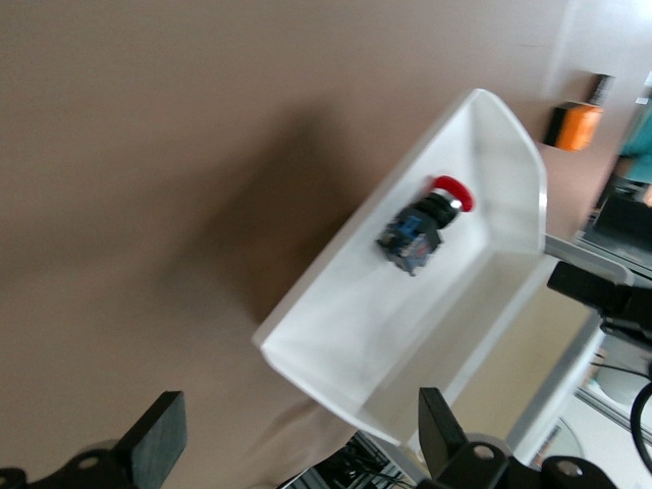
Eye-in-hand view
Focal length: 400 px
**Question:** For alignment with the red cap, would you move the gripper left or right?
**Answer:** right

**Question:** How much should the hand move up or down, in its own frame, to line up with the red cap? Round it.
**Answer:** 10 centimetres up

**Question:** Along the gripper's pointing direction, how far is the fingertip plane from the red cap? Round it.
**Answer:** 17 centimetres

